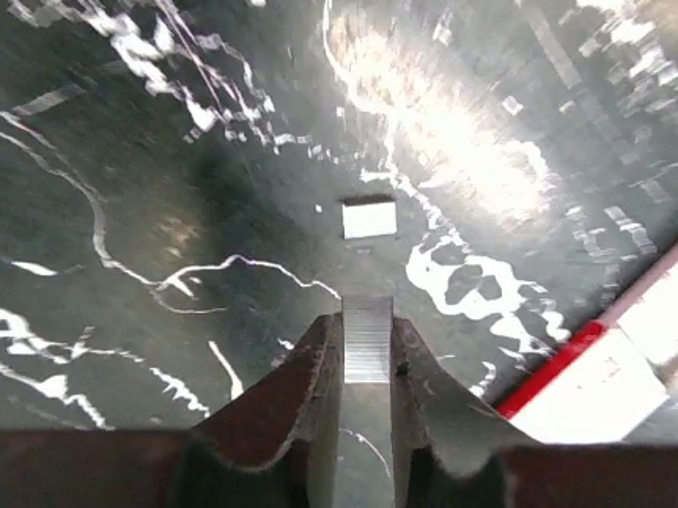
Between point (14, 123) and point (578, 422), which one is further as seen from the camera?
point (578, 422)

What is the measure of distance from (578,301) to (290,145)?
0.12m

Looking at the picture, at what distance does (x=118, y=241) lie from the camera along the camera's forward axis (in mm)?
186

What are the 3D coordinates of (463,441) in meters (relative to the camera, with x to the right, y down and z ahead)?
(0.015, 0.023, 0.074)

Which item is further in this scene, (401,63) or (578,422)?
(578,422)

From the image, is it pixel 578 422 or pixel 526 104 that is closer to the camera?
pixel 526 104

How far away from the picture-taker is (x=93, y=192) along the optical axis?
18.1 cm

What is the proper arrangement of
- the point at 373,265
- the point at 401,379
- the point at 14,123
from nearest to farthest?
1. the point at 401,379
2. the point at 14,123
3. the point at 373,265

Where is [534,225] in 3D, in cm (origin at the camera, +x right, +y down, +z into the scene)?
(6.6, -1.0, 20.3)

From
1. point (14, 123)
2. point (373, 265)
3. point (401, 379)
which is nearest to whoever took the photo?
point (401, 379)

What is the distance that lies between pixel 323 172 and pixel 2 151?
3.54 inches

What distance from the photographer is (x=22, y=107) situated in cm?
17.1

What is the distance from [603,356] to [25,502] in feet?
0.69

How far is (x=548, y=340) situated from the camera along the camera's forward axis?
0.22 m

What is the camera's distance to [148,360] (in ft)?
0.65

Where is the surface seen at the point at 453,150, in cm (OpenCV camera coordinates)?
(3.6, -3.3, 19.1)

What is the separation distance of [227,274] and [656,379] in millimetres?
158

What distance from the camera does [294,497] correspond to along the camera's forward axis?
58mm

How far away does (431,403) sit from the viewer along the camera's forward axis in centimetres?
9.0

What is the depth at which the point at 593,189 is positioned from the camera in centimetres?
20.2

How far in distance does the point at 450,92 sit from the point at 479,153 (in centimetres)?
2.2

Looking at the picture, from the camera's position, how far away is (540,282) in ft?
0.69
